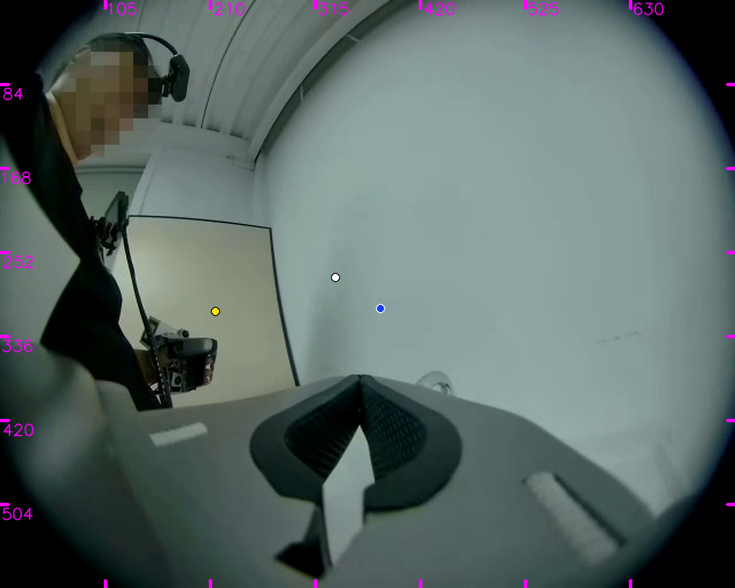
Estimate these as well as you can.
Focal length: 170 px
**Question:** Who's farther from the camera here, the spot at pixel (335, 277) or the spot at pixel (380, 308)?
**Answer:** Between the spot at pixel (335, 277) and the spot at pixel (380, 308), the greater distance from the camera belongs to the spot at pixel (335, 277).

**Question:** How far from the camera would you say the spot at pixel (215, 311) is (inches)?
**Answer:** The spot at pixel (215, 311) is at a depth of 27.9 inches.

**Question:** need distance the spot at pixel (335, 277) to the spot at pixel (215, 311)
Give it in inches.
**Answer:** The real-world distance between the spot at pixel (335, 277) and the spot at pixel (215, 311) is approximately 25.6 inches.

